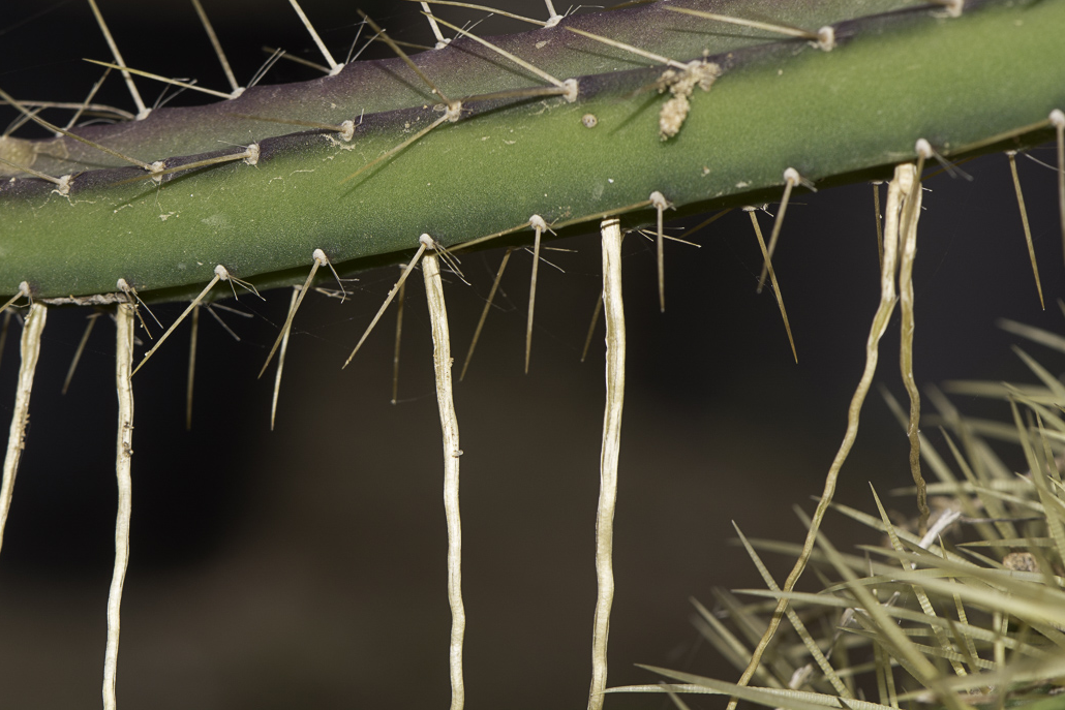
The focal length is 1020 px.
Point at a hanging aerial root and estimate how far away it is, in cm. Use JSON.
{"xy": [910, 325], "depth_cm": 17.9}
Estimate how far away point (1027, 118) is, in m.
0.18
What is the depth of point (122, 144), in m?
0.24
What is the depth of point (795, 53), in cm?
19.0
